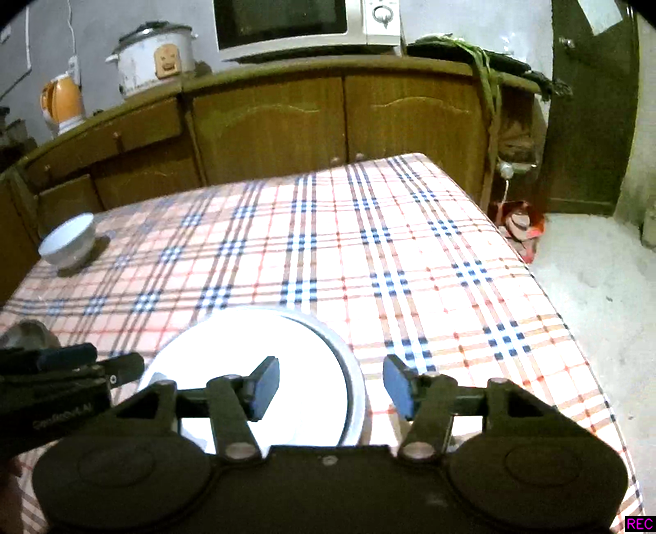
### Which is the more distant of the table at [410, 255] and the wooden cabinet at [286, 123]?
wooden cabinet

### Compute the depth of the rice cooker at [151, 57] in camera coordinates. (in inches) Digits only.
23

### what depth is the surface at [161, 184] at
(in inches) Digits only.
28

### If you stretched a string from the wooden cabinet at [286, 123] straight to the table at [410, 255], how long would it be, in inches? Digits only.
19

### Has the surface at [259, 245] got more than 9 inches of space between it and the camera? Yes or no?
yes

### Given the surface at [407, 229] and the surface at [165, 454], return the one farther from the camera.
surface at [407, 229]

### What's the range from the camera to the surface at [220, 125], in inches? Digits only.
25

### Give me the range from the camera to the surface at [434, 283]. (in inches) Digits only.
13

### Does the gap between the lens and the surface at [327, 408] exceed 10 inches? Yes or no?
no

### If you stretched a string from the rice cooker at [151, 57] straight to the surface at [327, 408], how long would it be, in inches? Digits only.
40

